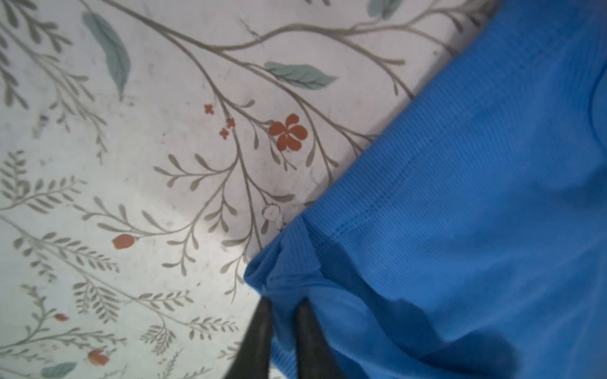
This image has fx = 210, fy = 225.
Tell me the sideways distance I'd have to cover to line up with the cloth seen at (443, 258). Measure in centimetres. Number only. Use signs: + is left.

-8.1

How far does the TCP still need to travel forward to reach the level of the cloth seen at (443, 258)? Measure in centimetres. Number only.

1.9

